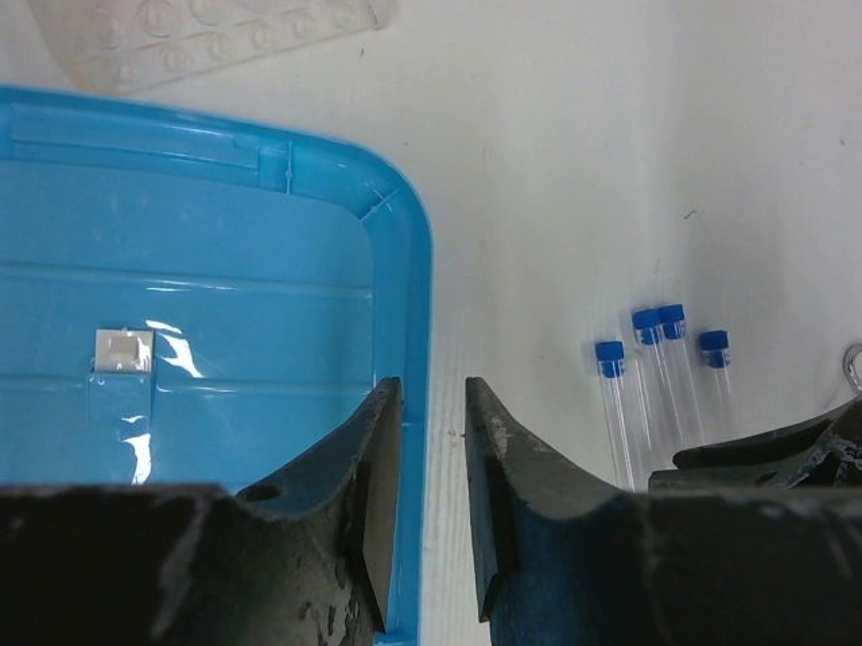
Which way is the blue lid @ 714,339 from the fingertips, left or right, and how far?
14.8cm right

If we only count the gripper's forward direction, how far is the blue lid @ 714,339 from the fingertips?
~8.7cm

